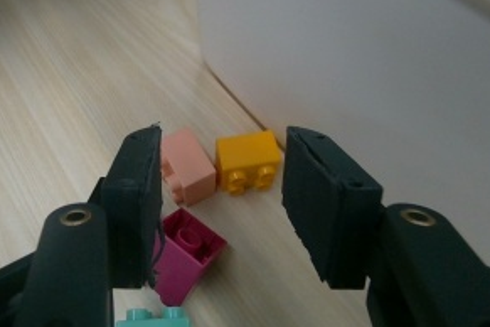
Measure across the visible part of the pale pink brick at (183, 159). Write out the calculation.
Physical span ≈ 4.0 cm
Endpoints: (173, 134), (200, 199)
Span in pixels = √((200 - 173)² + (199 - 134)²) = 70 px
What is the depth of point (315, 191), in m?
0.080
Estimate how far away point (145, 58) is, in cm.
26.9
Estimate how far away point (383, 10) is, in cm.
10.6
